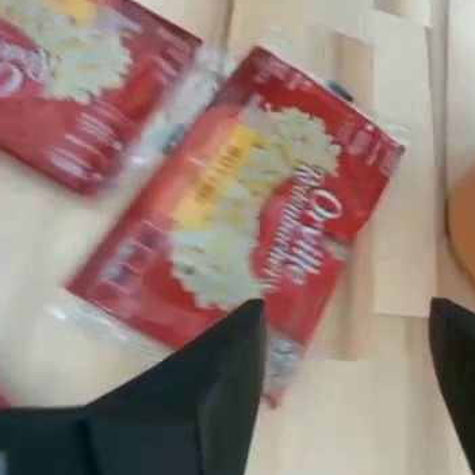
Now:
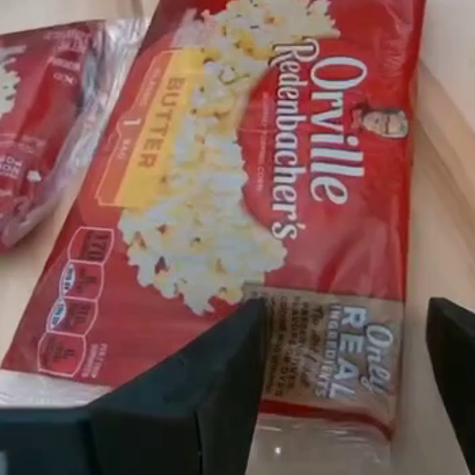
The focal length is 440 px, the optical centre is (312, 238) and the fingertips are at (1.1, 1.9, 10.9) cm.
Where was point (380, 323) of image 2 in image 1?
[293, 353]
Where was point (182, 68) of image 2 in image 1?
[240, 141]
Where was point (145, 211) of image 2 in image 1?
[189, 232]
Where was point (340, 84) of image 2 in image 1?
[324, 213]
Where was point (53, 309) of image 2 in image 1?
[110, 264]
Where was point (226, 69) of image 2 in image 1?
[266, 161]
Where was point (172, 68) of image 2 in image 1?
[234, 137]
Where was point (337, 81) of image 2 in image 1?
[324, 210]
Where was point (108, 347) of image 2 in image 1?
[140, 304]
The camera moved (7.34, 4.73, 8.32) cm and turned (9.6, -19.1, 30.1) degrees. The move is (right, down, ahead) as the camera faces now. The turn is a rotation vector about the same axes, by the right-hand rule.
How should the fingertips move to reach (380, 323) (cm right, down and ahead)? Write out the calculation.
Match in image 1: (293, 353)
Lens distortion: small
Corrected for the turn = (293, 353) rotated by (-9.6, 19.1, -30.1) degrees = (531, 396)
Disparity in x = 531 - 380 = 151 px
Pixels from centre = 531 - 312 = 219 px
Depth = (focal length · move right - pixels from centre · move ahead) / disparity = (440 · 7.34 - 219 · 8.32) / 151 = (3229.6 - 1822.08) / 151 = 1407.52 / 151 = 9.3 cm
Right of the camera = (x - centre x) · depth / focal length = (380 - 312) · 9.3 / 440 = 1.4 cm
Down from the camera = (y - centre y) · depth / focal length = (323 - 238) · 9.3 / 440 = 1.8 cm
Offset = (right, down, depth) - fingertips = (1.4, 1.8, 9.3) - (1.1, 1.9, 10.9) = (0.3, -0.1, -1.6) cm
If I closed now, would that point be between the fingertips? yes
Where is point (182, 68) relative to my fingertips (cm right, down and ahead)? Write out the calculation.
Match in image 1: (240, 141)
Lens distortion: small
Corrected for the turn = (240, 141) rotated by (-9.6, 19.1, -30.1) degrees = (363, 224)
Disparity in x = 363 - 182 = 181 px
Pixels from centre = 363 - 312 = 51 px
Depth = (focal length · move right - pixels from centre · move ahead) / disparity = (440 · 7.34 - 51 · 8.32) / 181 = (3229.6 - 424.32) / 181 = 2805.28 / 181 = 15.5 cm
Right of the camera = (x - centre x) · depth / focal length = (182 - 312) · 15.5 / 440 = -4.6 cm
Down from the camera = (y - centre y) · depth / focal length = (68 - 238) · 15.5 / 440 = -6.0 cm
Offset = (right, down, depth) - fingertips = (-4.6, -6.0, 15.5) - (1.1, 1.9, 10.9) = (-5.7, -7.9, 4.6) cm
If I closed now, would that point be between the fingertips? no
